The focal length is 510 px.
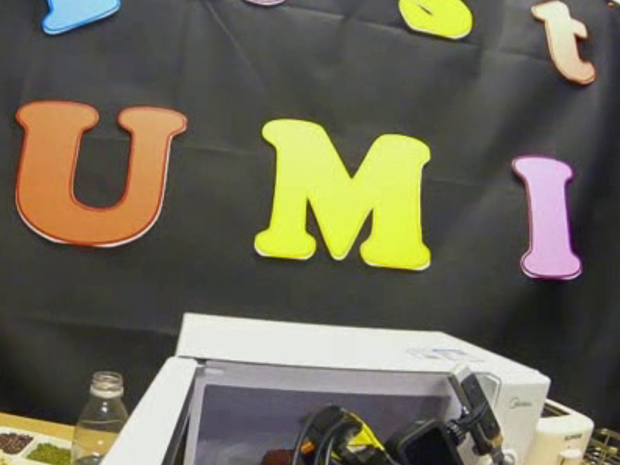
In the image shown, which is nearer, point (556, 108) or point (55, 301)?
point (55, 301)

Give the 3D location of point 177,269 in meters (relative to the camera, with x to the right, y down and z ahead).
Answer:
(-0.218, 0.068, 0.800)

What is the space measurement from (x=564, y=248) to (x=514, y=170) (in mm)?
213

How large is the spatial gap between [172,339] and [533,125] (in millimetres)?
908

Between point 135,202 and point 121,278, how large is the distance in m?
0.149

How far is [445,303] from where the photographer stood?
35.81 inches

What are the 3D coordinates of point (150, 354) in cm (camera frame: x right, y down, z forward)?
(-25.6, 22.9, 76.3)

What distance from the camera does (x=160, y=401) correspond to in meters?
0.284

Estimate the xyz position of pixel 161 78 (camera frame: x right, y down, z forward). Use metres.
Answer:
(-0.253, -0.324, 0.844)

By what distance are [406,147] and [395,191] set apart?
0.105 metres

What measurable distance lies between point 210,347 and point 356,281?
1.543 ft

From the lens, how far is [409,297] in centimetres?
90.2

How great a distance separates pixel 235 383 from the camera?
0.402 metres

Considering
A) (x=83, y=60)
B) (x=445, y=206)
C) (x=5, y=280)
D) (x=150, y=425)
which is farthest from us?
(x=445, y=206)

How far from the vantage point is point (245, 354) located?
427 mm

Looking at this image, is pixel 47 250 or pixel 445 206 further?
pixel 445 206

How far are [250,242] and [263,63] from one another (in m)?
0.392

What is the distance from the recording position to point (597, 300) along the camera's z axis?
0.983 metres

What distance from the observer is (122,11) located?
0.832 metres

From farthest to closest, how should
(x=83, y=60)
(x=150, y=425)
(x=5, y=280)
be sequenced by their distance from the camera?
(x=83, y=60)
(x=5, y=280)
(x=150, y=425)

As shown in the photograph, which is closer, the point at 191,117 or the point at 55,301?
the point at 55,301

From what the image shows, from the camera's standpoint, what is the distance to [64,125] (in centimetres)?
76.8

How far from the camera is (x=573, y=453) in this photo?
508 mm
